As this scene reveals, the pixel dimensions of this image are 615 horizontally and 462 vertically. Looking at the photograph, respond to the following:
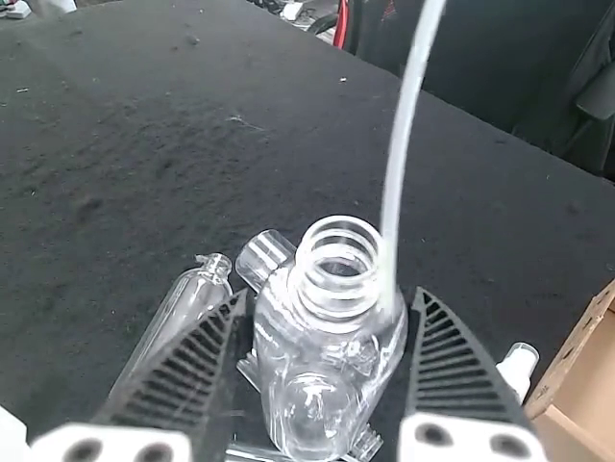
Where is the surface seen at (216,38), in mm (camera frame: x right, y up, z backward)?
(-100, 221, -515)

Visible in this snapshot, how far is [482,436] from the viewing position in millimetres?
77

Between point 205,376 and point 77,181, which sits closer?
point 205,376

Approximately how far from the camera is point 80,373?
266 mm

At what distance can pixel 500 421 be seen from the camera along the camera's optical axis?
0.081 meters

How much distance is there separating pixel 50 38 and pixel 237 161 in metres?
0.297

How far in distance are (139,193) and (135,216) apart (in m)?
0.024

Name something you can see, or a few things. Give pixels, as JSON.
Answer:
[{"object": "upright clear bottle", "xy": [322, 386]}]

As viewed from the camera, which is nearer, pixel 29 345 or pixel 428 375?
pixel 428 375

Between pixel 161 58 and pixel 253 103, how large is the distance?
5.05 inches

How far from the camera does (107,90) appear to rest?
17.37 inches

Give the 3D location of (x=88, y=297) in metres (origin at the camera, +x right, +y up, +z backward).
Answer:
(-0.144, -0.049, -0.298)

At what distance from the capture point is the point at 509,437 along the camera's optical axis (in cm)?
7.7

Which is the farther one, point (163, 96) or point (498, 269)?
point (163, 96)

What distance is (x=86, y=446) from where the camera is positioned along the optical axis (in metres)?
0.074

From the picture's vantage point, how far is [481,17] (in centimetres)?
56.2

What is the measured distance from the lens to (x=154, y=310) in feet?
0.966

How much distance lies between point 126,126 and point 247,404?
0.288m
